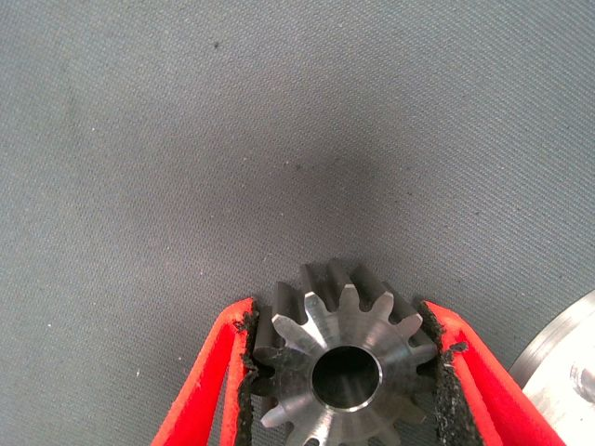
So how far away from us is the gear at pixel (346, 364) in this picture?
~8.0 centimeters

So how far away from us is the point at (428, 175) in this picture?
~9.8 centimeters

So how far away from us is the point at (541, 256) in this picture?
~10.4 centimeters

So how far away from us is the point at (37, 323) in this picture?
~9.7 centimeters

